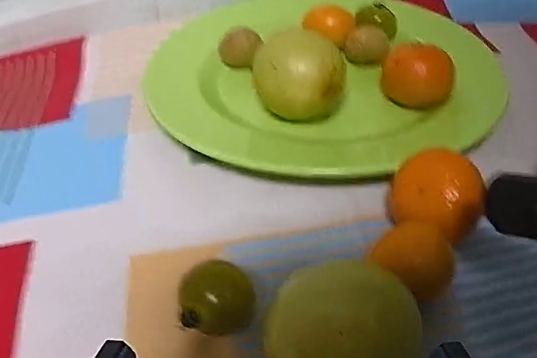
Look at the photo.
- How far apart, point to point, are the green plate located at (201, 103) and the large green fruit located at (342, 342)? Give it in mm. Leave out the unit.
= 180
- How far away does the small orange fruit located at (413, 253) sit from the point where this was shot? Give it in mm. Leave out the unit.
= 165
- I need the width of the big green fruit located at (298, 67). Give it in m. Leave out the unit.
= 0.047
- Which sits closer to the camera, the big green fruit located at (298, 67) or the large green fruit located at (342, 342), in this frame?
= large green fruit
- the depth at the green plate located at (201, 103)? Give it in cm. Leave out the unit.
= 26.5
